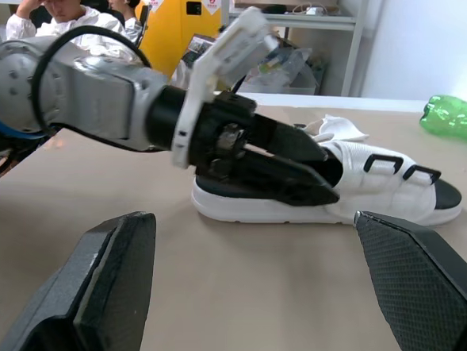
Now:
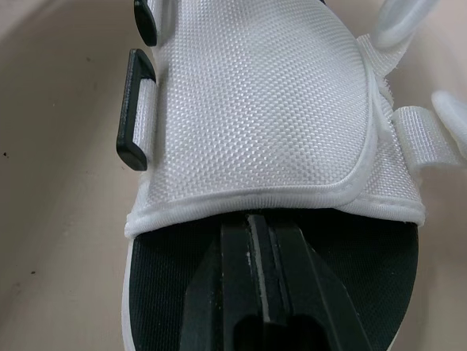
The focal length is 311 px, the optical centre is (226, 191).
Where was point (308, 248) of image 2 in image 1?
on the gripper
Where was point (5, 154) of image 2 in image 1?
out of view
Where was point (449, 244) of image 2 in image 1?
out of view
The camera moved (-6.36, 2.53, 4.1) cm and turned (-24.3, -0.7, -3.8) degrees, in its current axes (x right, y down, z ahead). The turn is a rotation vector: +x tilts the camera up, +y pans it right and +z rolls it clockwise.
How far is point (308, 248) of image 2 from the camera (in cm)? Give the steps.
Match in image 1: it moves with the camera, so can't triangulate
Depth by eye ≈ 6.9 cm
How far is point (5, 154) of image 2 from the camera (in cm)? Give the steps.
Match in image 1: out of view, so can't triangulate
Depth by eye ≈ 12.9 cm
